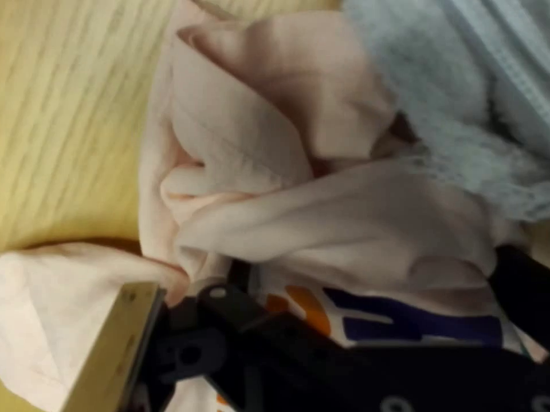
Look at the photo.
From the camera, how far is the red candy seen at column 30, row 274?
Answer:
There isn't a red candy in this view.
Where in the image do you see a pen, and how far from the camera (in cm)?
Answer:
There isn't a pen in this view.
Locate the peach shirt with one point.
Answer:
column 298, row 224
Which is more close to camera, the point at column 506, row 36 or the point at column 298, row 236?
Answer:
The point at column 506, row 36
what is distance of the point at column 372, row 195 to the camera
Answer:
13.0 cm
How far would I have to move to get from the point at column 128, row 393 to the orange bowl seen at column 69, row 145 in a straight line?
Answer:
I'd need a view that shows the orange bowl, and this one doesn't.
